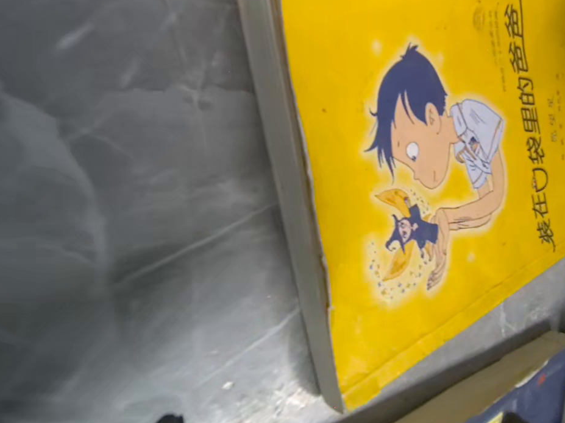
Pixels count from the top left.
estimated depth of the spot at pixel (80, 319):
12 centimetres
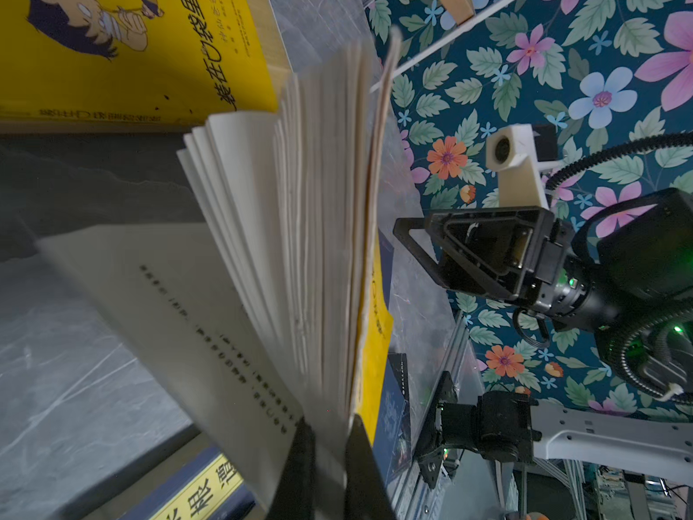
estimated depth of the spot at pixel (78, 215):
18 centimetres
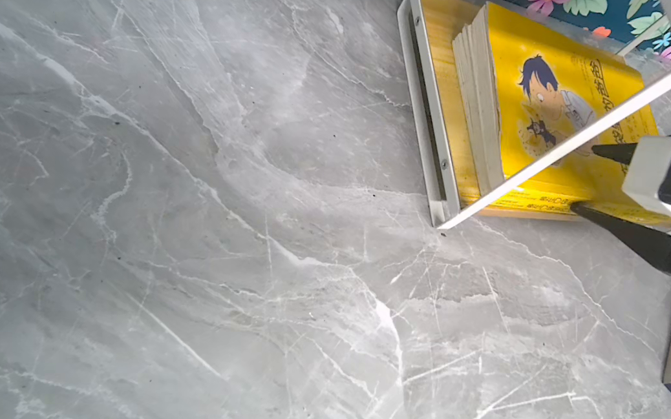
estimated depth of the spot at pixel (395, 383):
28 centimetres
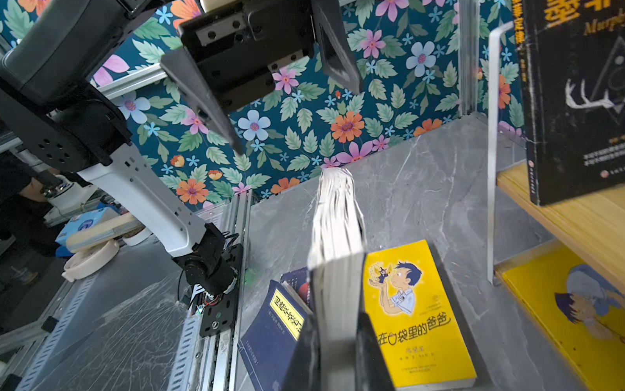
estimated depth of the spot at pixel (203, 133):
76 centimetres
